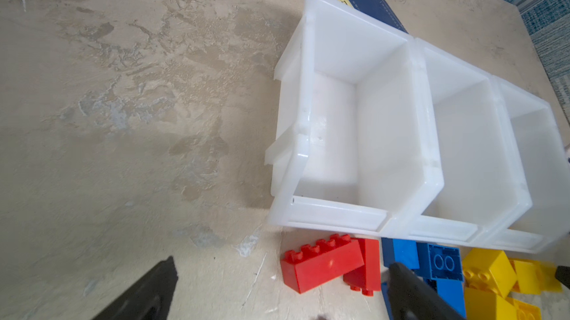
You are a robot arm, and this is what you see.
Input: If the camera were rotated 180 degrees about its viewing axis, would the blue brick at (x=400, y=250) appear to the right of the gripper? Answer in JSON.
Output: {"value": "no"}
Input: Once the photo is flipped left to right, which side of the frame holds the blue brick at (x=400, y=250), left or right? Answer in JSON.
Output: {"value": "left"}
